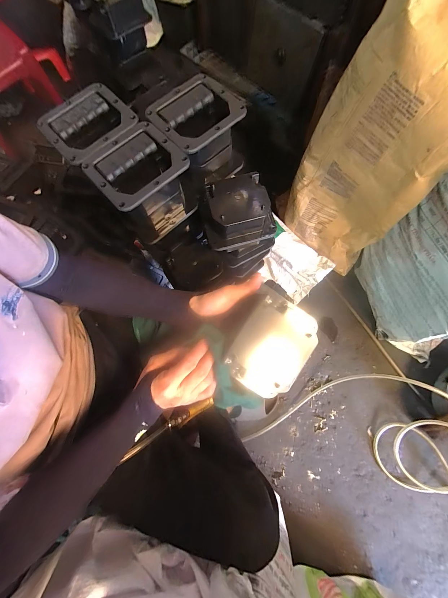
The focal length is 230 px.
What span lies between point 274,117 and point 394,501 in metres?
1.448

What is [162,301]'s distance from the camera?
35.4 centimetres

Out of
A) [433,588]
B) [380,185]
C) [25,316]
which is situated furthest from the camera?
[433,588]

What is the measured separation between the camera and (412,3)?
1.213ft

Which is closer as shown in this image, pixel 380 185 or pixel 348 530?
pixel 380 185

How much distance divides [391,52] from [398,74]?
0.037m

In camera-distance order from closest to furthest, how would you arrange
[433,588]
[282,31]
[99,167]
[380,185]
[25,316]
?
[25,316], [99,167], [380,185], [433,588], [282,31]

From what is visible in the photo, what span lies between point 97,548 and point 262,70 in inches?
67.50

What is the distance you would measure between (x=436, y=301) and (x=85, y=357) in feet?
2.860

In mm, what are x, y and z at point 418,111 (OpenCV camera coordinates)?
(363, -349, 423)

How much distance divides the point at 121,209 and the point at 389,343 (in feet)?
3.105

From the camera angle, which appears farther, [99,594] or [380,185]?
[380,185]

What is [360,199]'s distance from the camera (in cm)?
64.5

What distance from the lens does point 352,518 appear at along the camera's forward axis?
2.347 feet

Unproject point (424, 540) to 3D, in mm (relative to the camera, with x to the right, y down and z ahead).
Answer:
(620, 747, 704)

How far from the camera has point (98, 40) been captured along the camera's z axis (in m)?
0.746

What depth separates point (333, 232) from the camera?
796 mm

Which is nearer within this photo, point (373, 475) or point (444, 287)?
point (444, 287)

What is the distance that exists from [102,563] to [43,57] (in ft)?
6.019

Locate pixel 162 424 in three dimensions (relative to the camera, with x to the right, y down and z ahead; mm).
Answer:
(-124, 255, 462)

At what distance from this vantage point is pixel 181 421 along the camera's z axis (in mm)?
487

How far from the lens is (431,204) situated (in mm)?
589

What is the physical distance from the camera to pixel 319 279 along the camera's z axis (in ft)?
2.587
